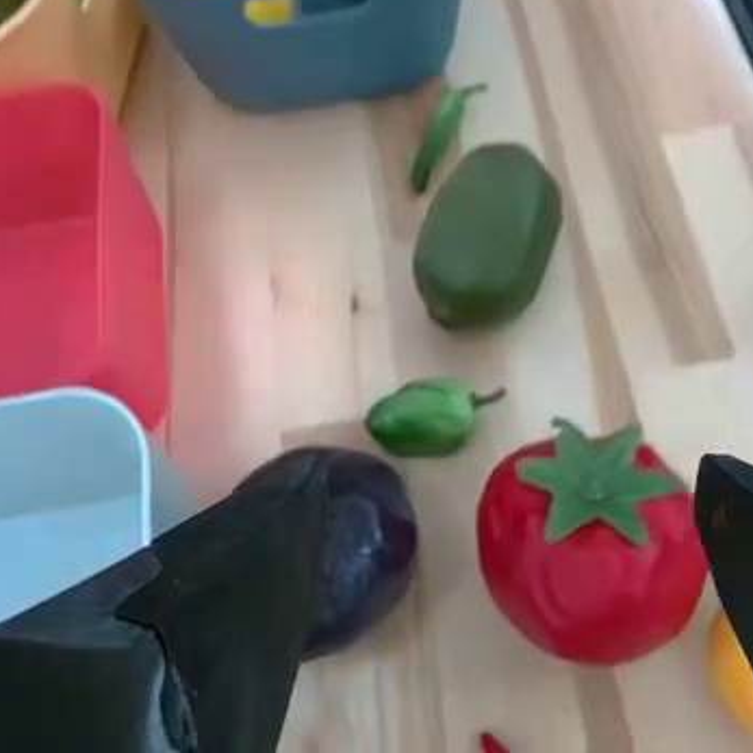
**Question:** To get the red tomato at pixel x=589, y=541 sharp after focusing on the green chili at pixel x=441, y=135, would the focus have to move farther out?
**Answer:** no

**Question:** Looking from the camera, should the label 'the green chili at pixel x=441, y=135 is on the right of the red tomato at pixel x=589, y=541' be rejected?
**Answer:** yes

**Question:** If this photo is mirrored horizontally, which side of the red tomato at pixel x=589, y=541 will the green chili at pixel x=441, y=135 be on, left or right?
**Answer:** right

